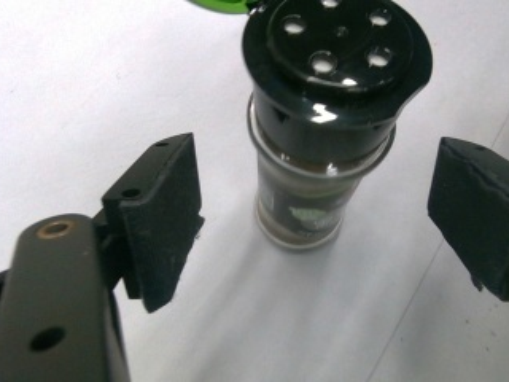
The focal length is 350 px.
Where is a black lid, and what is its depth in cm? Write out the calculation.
Pixel: (338, 53)
Endpoints: (255, 81), (427, 81)
Apparent size = 427 - 255 = 172 px
True size ≈ 3.7 cm
Distance = focal length * true size / apparent size = 350 * 3.7 / 172 = 7.5 cm
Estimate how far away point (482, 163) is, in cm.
8.8
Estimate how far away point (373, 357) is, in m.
0.14
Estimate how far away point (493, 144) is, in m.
0.19
